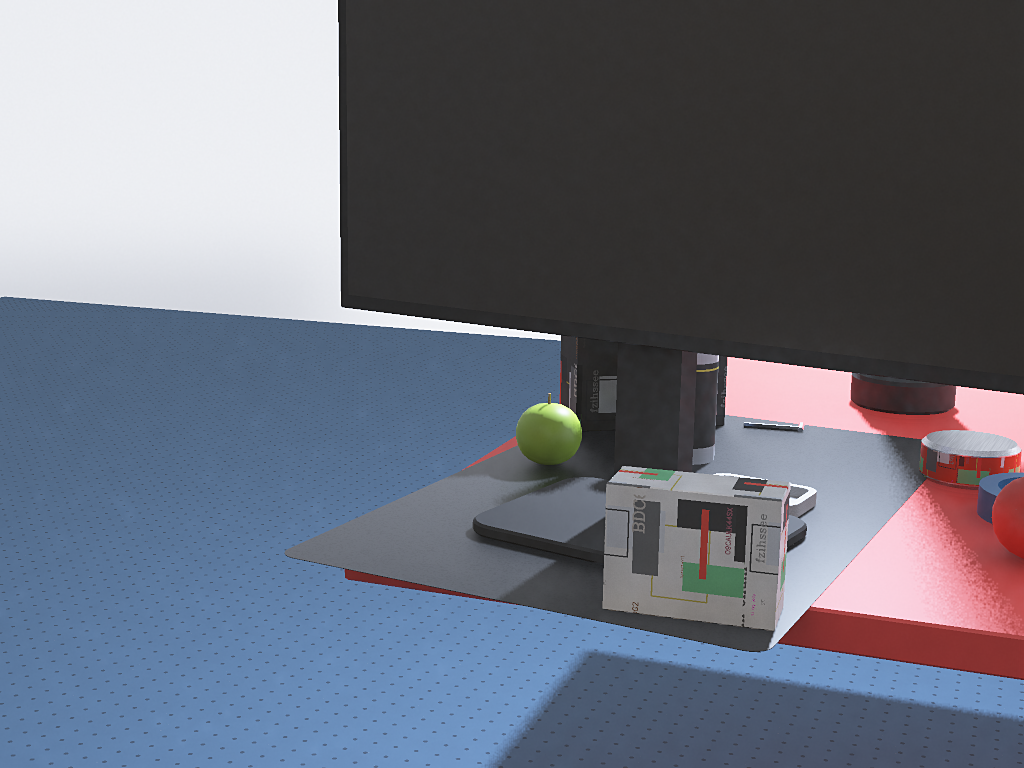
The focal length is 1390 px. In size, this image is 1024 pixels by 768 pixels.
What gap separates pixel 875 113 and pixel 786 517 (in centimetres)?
27.1

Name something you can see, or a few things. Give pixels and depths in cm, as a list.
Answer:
- box [696,546]: 88.1 cm
- can [967,457]: 119.7 cm

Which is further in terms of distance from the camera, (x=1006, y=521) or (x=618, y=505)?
(x=1006, y=521)

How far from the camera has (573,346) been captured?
1387 millimetres

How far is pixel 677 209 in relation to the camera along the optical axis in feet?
3.297

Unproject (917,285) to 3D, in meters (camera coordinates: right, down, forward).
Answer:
(0.267, -0.065, 0.914)

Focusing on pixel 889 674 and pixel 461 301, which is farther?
pixel 889 674

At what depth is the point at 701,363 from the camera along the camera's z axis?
125.4 cm

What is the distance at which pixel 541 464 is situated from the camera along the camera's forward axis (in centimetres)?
126.5

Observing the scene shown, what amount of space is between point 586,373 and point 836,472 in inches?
10.56

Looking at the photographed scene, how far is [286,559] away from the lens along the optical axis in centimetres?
311.2

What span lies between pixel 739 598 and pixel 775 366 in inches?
35.63

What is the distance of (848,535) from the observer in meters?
1.073

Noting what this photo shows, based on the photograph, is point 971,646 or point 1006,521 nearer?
point 971,646

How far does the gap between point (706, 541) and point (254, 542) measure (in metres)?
2.470

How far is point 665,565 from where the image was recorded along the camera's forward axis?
0.890m

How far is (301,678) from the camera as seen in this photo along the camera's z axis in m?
2.482

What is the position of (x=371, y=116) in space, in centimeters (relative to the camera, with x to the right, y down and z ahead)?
(-11.6, -22.2, 115.0)
